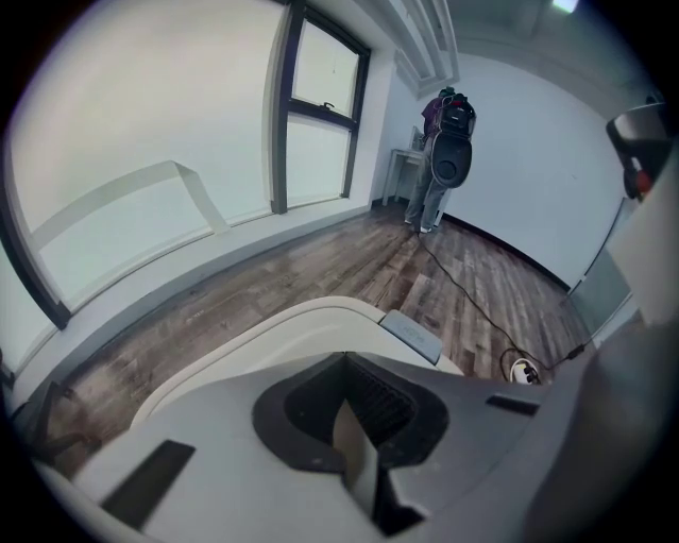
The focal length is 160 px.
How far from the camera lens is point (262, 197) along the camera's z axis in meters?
1.090

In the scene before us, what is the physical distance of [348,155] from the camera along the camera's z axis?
1502mm

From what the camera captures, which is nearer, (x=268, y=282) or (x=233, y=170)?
(x=268, y=282)

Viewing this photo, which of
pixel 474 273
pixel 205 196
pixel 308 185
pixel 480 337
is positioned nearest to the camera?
pixel 480 337

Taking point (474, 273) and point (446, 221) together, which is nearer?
point (474, 273)

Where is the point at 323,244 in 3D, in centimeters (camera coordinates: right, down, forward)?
(-10.7, -17.8, 105.8)

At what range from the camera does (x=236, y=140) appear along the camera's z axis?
72.3cm

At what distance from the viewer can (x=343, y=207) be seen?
1499 millimetres

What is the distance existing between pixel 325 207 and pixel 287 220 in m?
0.464

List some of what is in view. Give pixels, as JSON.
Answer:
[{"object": "lid", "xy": [308, 318]}]

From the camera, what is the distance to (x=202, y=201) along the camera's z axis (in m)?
0.737

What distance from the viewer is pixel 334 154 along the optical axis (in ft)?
4.576

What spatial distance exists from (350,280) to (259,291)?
43.8 cm

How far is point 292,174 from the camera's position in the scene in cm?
117.1

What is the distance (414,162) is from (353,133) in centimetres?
80.0

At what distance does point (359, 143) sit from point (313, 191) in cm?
72.6

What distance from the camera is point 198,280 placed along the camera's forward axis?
0.648 m

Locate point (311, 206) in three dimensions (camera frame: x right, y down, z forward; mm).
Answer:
(-255, -599, 1404)
